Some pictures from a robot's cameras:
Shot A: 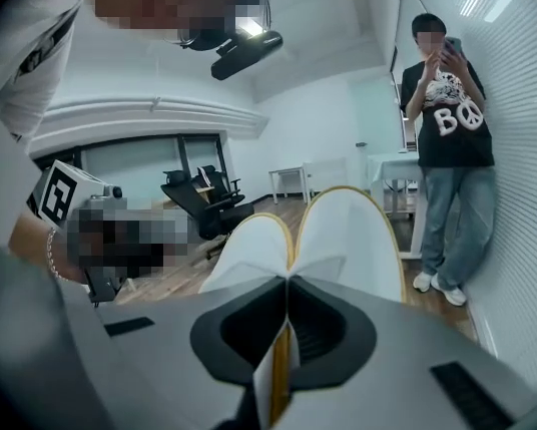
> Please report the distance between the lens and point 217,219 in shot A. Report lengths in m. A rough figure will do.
1.4
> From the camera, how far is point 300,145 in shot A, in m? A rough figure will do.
3.0
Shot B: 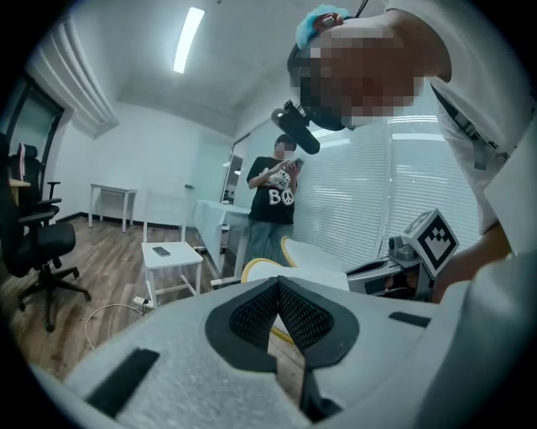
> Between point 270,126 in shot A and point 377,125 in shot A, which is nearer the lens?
point 377,125 in shot A
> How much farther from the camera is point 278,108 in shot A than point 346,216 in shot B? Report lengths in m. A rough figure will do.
2.1
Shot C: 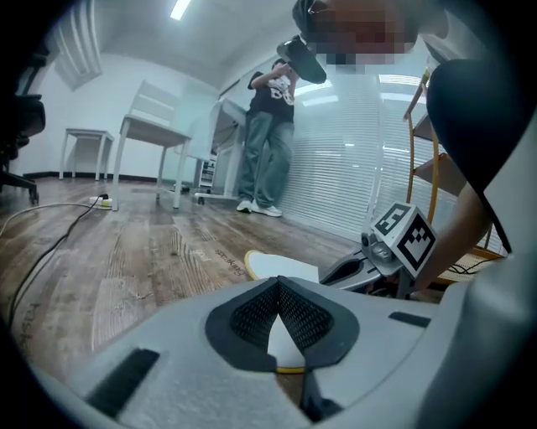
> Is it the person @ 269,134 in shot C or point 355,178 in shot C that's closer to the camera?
point 355,178 in shot C
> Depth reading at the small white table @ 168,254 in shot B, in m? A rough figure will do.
0.7
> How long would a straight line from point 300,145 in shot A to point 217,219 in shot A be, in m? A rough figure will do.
2.5
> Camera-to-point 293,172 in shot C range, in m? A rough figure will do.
1.0
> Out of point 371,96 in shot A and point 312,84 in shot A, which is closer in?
point 371,96 in shot A
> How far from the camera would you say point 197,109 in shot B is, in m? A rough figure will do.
2.2
